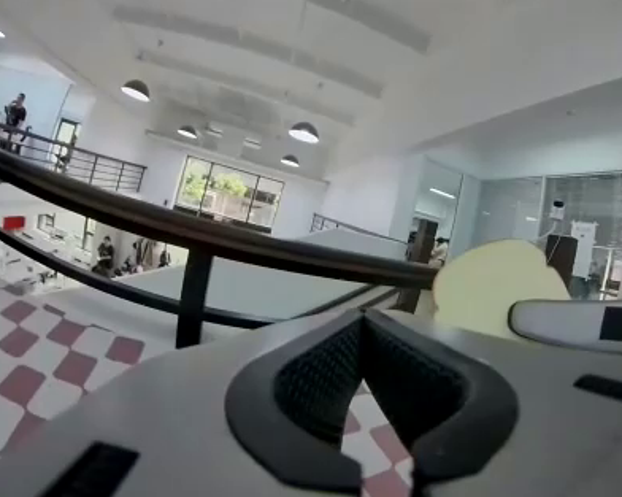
From the viewpoint of this photo, the surface at column 199, row 7 is 2.51 m away.
In the depth comparison of the surface at column 405, row 250 and the surface at column 530, row 67, the closer one is the surface at column 530, row 67.
The depth of the surface at column 299, row 48 is 3.08 m.
Relative to the camera, the surface at column 192, row 54 sits at a depth of 3.73 m.
